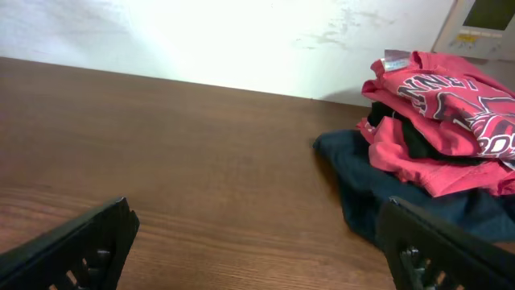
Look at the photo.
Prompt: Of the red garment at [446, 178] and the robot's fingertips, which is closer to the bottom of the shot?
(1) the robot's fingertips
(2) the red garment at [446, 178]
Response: (1) the robot's fingertips

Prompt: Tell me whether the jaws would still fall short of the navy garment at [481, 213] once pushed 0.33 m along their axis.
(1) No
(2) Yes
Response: (1) No

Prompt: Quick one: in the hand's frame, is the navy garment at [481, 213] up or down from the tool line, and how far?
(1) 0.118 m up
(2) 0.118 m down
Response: (2) 0.118 m down

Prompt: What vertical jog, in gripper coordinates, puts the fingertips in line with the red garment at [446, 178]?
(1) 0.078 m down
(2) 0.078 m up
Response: (1) 0.078 m down

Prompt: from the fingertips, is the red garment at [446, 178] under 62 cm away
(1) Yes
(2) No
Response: (1) Yes

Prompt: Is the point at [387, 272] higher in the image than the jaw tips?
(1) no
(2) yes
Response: (1) no

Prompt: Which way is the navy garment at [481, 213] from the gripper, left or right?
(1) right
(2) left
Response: (1) right

